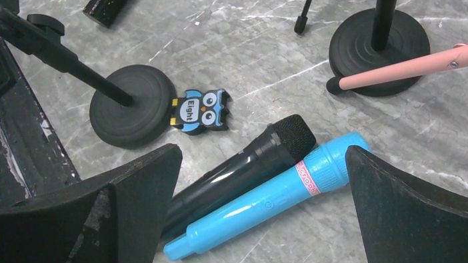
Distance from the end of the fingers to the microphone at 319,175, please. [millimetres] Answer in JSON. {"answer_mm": 135}
